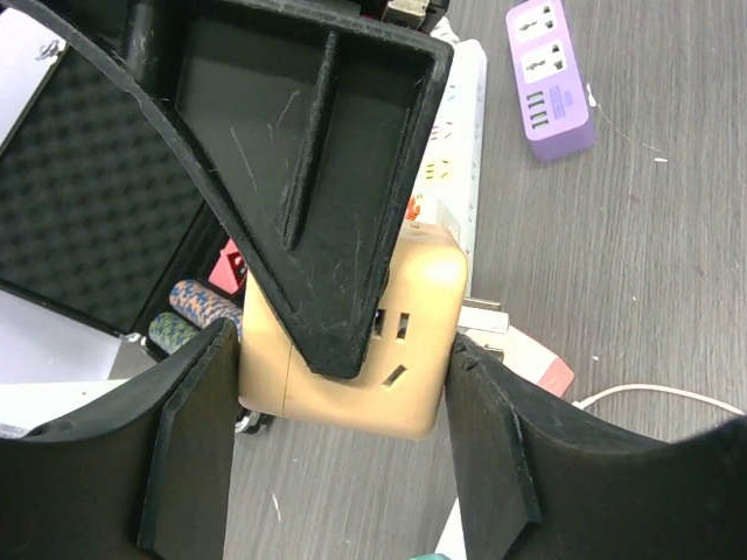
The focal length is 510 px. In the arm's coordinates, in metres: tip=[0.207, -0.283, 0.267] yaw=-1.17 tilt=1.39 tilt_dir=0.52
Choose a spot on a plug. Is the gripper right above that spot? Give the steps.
Plug: at (560, 133)
Where the gripper would land: (348, 343)
Offset right in the picture ≈ 0.052 m
Offset up in the picture ≈ 0.234 m
Picture right, in the arm's axes = (cos(yaw), sin(yaw)) = (cos(-1.17), sin(-1.17)) = (0.390, -0.921)
Picture up, in the arm's axes = (-sin(yaw), cos(yaw)) = (0.921, 0.390)
Move = offset right × picture right + offset up × picture up = 0.052 × (0.390, -0.921) + 0.234 × (0.921, 0.390) = (0.236, 0.043) m
New position = tip + move = (0.207, -0.283) + (0.236, 0.043) = (0.443, -0.240) m
Length of the move = √(0.236² + 0.043²) = 0.240 m
Lined up (within 0.02 m)? 0.240 ≥ 0.02, so no
